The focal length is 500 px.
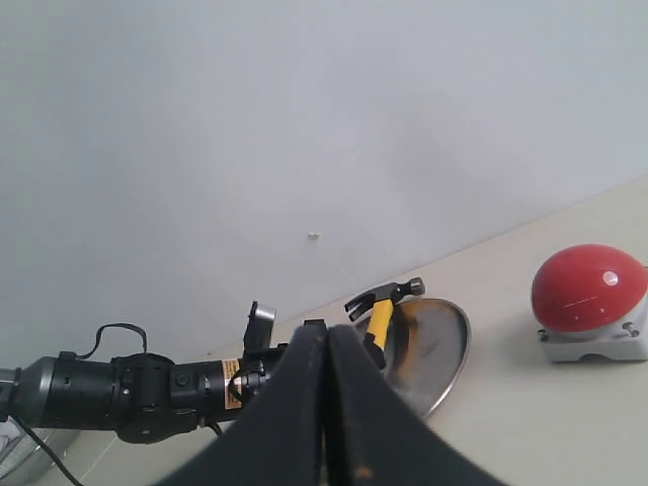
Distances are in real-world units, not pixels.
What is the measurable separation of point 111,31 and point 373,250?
1.557 feet

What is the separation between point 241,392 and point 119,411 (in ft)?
0.334

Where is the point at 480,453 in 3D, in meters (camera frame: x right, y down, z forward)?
(0.126, 0.183, 0.402)

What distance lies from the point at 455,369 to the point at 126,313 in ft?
2.248

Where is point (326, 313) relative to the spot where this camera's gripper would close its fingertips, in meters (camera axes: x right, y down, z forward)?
(0.007, 0.113, 0.691)

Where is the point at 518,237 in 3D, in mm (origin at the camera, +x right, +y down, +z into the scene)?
(256, 17, 655)

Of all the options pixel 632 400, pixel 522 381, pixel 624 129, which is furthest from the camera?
pixel 624 129

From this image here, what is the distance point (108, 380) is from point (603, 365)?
40.6 centimetres

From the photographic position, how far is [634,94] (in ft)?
1.832

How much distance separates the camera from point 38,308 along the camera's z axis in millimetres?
1007

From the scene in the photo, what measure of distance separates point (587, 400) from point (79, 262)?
837 mm

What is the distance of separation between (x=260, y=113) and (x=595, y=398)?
0.507 meters

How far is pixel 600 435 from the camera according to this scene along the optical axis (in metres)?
0.352

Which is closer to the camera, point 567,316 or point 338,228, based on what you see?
point 567,316

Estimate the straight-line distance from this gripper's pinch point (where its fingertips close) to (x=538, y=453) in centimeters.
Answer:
32.7

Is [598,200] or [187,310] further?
[187,310]

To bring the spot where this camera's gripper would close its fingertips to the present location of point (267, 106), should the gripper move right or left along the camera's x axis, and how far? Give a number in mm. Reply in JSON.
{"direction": "left", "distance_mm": 74}

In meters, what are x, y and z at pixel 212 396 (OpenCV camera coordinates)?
(-0.099, 0.155, 0.451)

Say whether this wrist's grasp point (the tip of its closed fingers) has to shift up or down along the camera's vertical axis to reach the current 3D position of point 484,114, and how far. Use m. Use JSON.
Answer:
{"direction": "up", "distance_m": 0.165}

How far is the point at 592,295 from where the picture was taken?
384 millimetres

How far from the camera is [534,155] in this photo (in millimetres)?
622

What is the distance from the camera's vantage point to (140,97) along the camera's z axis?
0.718 meters

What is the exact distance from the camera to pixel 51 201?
857 mm

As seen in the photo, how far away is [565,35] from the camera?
0.547 metres

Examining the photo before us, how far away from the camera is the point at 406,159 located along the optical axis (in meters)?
0.665

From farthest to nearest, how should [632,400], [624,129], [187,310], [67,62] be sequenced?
[187,310] → [67,62] → [624,129] → [632,400]

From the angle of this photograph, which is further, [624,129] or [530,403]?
[624,129]
